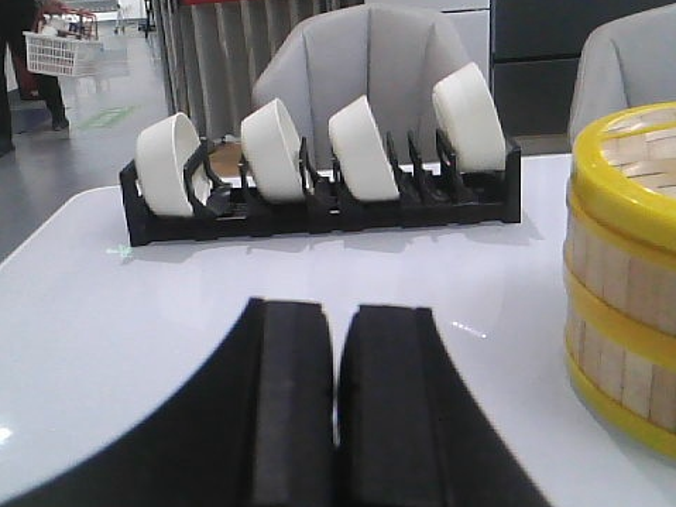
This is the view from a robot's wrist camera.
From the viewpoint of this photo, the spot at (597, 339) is 409 mm away.
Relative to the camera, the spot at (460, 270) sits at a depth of 616 mm.
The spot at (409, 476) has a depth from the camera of 80 mm.
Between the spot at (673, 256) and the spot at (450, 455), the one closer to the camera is the spot at (450, 455).
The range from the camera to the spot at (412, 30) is 1452 mm.
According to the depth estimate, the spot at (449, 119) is 698 mm from the camera.
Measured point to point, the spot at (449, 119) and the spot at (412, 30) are 829 mm apart.
